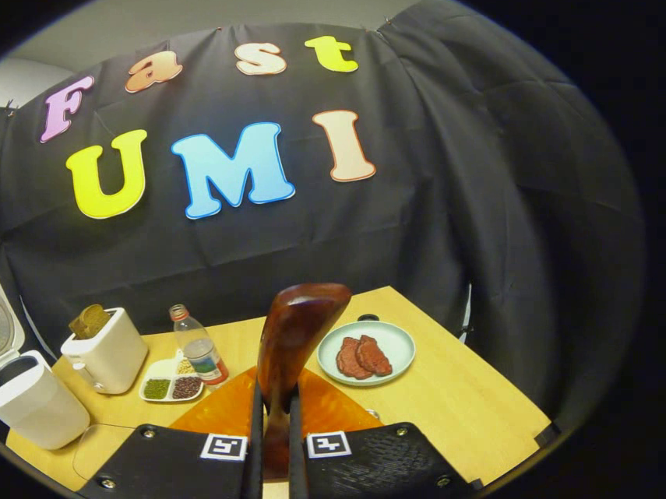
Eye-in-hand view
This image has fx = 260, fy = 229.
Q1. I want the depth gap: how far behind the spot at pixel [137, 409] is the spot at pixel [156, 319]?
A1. 381 mm

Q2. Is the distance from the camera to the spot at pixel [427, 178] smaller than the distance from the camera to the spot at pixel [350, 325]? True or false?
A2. false

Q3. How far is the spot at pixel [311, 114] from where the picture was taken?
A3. 729 mm

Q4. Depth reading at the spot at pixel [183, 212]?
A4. 654 mm

